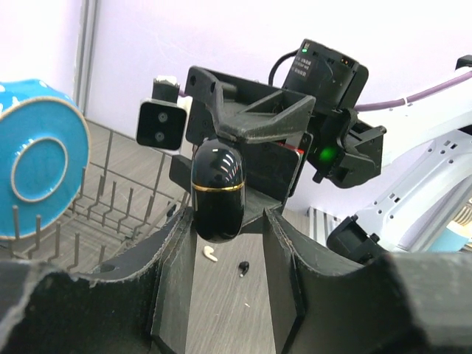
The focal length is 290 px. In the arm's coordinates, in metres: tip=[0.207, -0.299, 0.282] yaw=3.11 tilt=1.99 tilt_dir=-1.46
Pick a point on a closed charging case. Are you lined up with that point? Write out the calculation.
Closed charging case: at (217, 184)
Where the gripper would land if it went straight down: (230, 214)
Gap right in the picture ≈ -0.013 m
Gap up in the picture ≈ -0.024 m (measured in the arm's xy plane; from this camera angle, the point appears above the landing spot)
Picture right, in the arm's axes = (cos(yaw), sin(yaw)) = (cos(3.11), sin(3.11)) = (-1.000, 0.032)
Picture up, in the arm's axes = (-sin(yaw), cos(yaw)) = (-0.032, -1.000)
Move = gap right · picture right + gap up · picture up = -0.013 · (-1.000, 0.032) + (-0.024) · (-0.032, -1.000) = (0.014, 0.024) m
New position = tip + move = (0.207, -0.299) + (0.014, 0.024) = (0.221, -0.275) m
Length of the move = √(0.014² + 0.024²) = 0.028 m
Lined up (within 0.02 m)? 0.028 ≥ 0.02, so no
